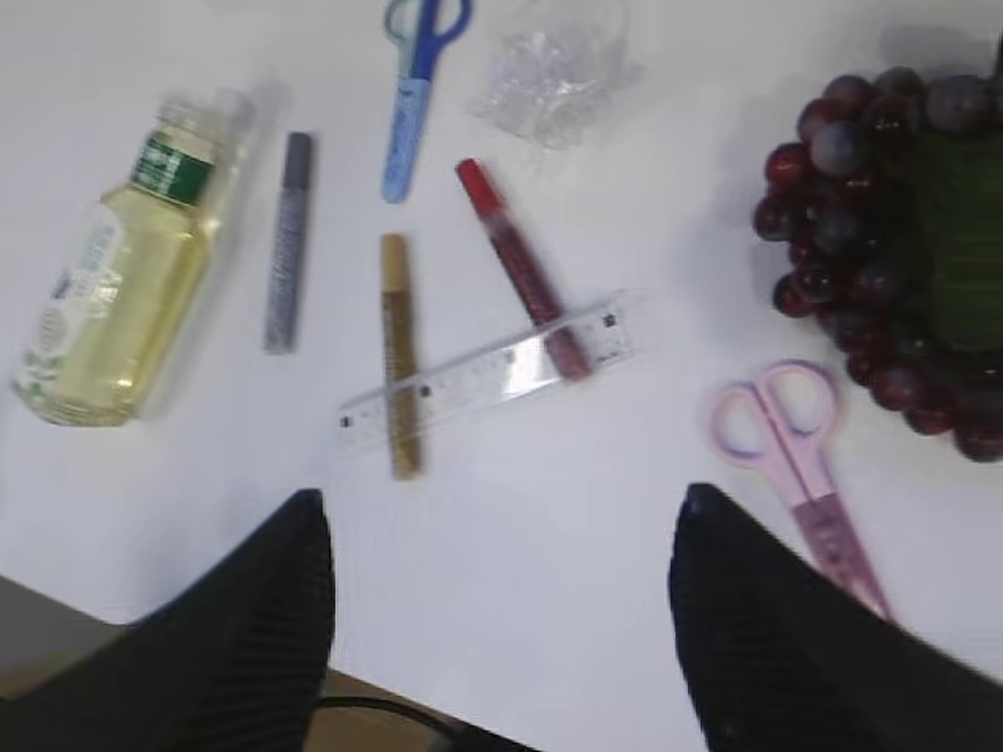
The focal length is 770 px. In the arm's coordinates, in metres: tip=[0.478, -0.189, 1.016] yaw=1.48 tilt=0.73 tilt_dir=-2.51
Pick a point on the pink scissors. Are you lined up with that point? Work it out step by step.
Pink scissors: at (803, 461)
Where the gripper would land, going straight down: (764, 451)
Error right in the picture ≈ 0.014 m
Error up in the picture ≈ -0.004 m
Picture right, in the arm's axes = (cos(yaw), sin(yaw)) = (cos(1.48), sin(1.48)) = (0.091, 0.996)
Picture up, in the arm's axes = (-sin(yaw), cos(yaw)) = (-0.996, 0.091)
Move = error right × picture right + error up × picture up = 0.014 × (0.091, 0.996) + (-0.004) × (-0.996, 0.091) = (0.005, 0.014) m
Target = tip + move = (0.478, -0.189) + (0.005, 0.014) = (0.483, -0.175) m
Length of the move = √(0.005² + 0.014²) = 0.015 m
Lined up (within 0.02 m)? 0.015 < 0.02, so yes
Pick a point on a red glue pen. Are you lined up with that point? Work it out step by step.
Red glue pen: at (524, 271)
Where the gripper would land, going straight down: (764, 451)
Error right in the picture ≈ -0.105 m
Error up in the picture ≈ 0.084 m
Picture right, in the arm's axes = (cos(yaw), sin(yaw)) = (cos(1.48), sin(1.48)) = (0.091, 0.996)
Picture up, in the arm's axes = (-sin(yaw), cos(yaw)) = (-0.996, 0.091)
Move = error right × picture right + error up × picture up = -0.105 × (0.091, 0.996) + 0.084 × (-0.996, 0.091) = (-0.093, -0.097) m
Target = tip + move = (0.478, -0.189) + (-0.093, -0.097) = (0.385, -0.286) m
Length of the move = √((-0.093)² + (-0.097)²) = 0.134 m
Lined up (within 0.02 m)? 0.134 ≥ 0.02, so no
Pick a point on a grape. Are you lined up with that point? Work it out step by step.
Grape: at (886, 259)
Where the gripper would land, going straight down: (764, 451)
Error right in the picture ≈ 0.048 m
Error up in the picture ≈ 0.070 m
Picture right, in the arm's axes = (cos(yaw), sin(yaw)) = (cos(1.48), sin(1.48)) = (0.091, 0.996)
Picture up, in the arm's axes = (-sin(yaw), cos(yaw)) = (-0.996, 0.091)
Move = error right × picture right + error up × picture up = 0.048 × (0.091, 0.996) + 0.070 × (-0.996, 0.091) = (-0.065, 0.054) m
Target = tip + move = (0.478, -0.189) + (-0.065, 0.054) = (0.413, -0.135) m
Length of the move = √((-0.065)² + 0.054²) = 0.085 m
Lined up (within 0.02 m)? 0.085 ≥ 0.02, so no
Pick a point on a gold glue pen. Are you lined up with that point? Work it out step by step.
Gold glue pen: at (401, 353)
Where the gripper would land, going straight down: (764, 451)
Error right in the picture ≈ -0.177 m
Error up in the picture ≈ 0.048 m
Picture right, in the arm's axes = (cos(yaw), sin(yaw)) = (cos(1.48), sin(1.48)) = (0.091, 0.996)
Picture up, in the arm's axes = (-sin(yaw), cos(yaw)) = (-0.996, 0.091)
Move = error right × picture right + error up × picture up = -0.177 × (0.091, 0.996) + 0.048 × (-0.996, 0.091) = (-0.064, -0.172) m
Target = tip + move = (0.478, -0.189) + (-0.064, -0.172) = (0.414, -0.361) m
Length of the move = √((-0.064)² + (-0.172)²) = 0.184 m
Lined up (within 0.02 m)? 0.184 ≥ 0.02, so no
